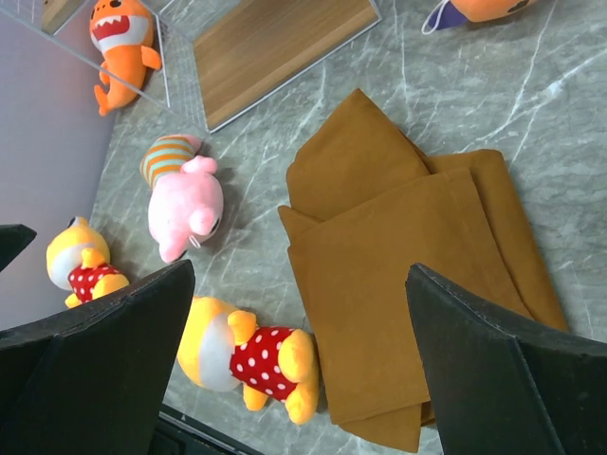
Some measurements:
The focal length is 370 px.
Hooking the orange shark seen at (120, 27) and towing it rightward across the picture would take it which way, toward the centre or away from the centre?
=> Toward the centre
If the robot clears objects from left to right in the image, which does it pick first, the pink toy seen at (186, 201) or the yellow toy seen at (79, 267)?
=> The yellow toy
With pixel rows counted downward from the top edge, which has the smaller row number, the pink toy seen at (186, 201) or the orange shark?
=> The orange shark
